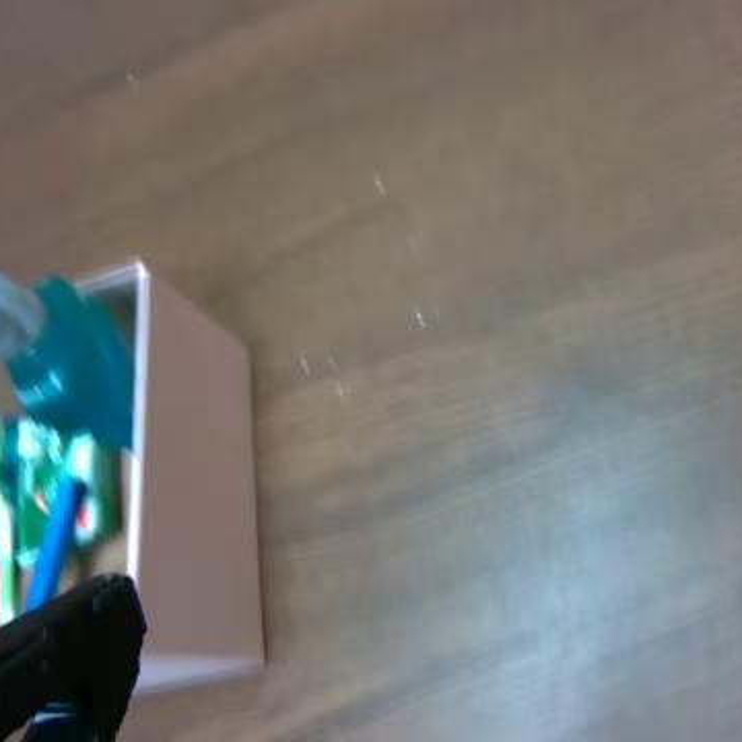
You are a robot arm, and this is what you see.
Which direction and how far sideways to align the fingertips with the teal mouthwash bottle? Answer in centimetres. Reply in plain English.
=> 17.1 cm to the left to line up with the teal mouthwash bottle.
After a 40 cm push forward along its pointing axis, is the end effector still shy of the teal mouthwash bottle?
=> no
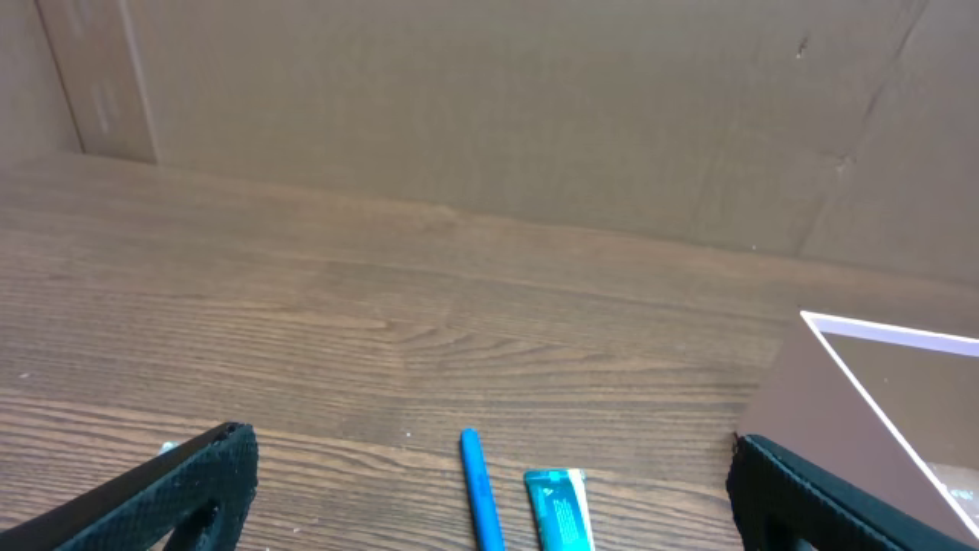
Which direction and how far sideways to align the fingertips with the teal toothpaste tube? Answer in centimetres. Reply in plain English.
=> 3.7 cm to the right to line up with the teal toothpaste tube.
After a 27 cm push forward along its pointing axis, is the end effector still shy of the teal toothpaste tube?
=> no
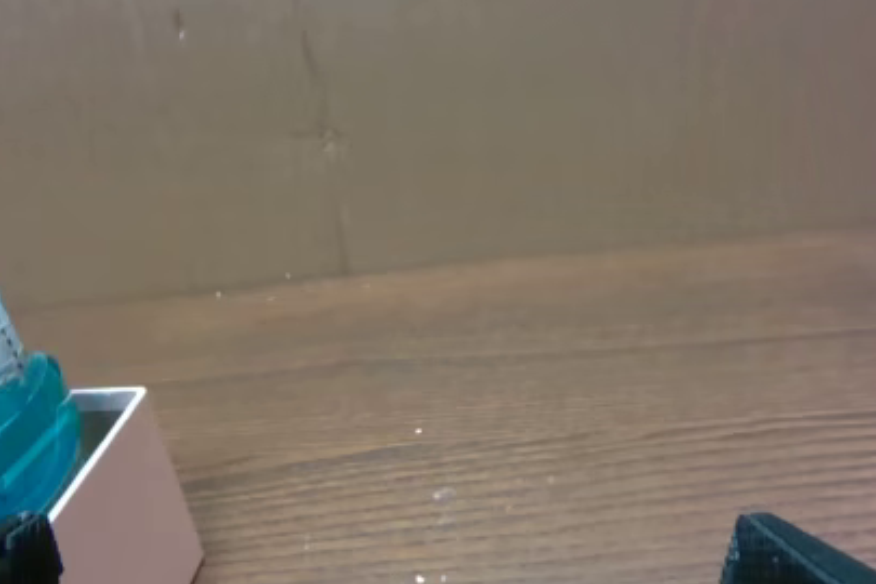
Which direction and how far sideways to align the fingertips with the teal mouthwash bottle? Answer in centimetres. Reply in plain English.
=> 13.2 cm to the left to line up with the teal mouthwash bottle.
After a 8 cm push forward along its pointing axis, is the end effector still shy of the teal mouthwash bottle?
=> yes
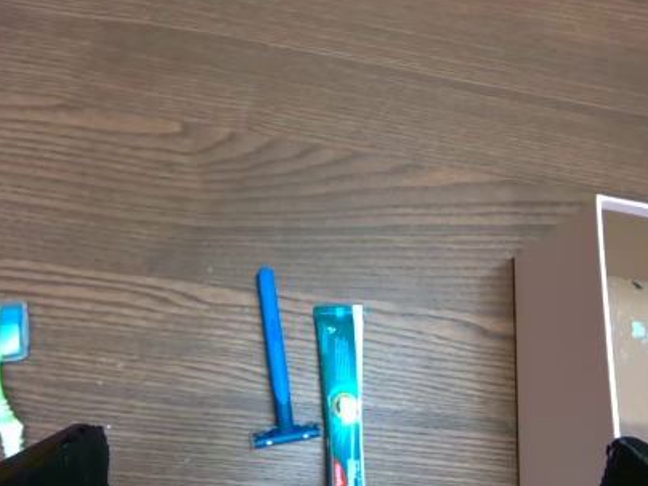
Which direction and how far sideways to align the fingertips with the blue plastic razor? Answer in centimetres. Reply in plain English.
=> 3.8 cm to the left to line up with the blue plastic razor.
After a 17 cm push forward along its pointing axis, is the end effector still shy of the teal toothpaste tube?
=> yes
